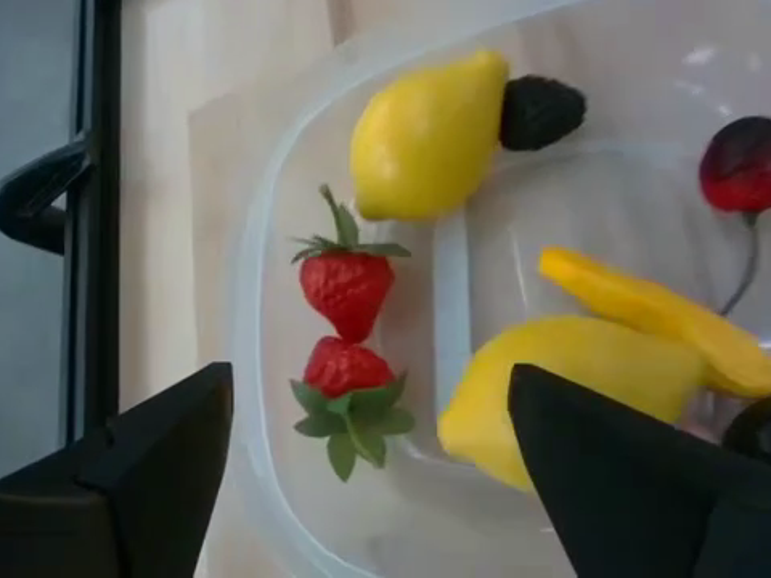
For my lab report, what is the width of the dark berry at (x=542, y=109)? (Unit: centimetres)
2.5 cm.
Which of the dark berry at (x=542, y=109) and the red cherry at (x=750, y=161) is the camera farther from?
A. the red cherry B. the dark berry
B. the dark berry
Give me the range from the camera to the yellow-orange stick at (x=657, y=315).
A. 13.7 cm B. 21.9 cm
A. 13.7 cm
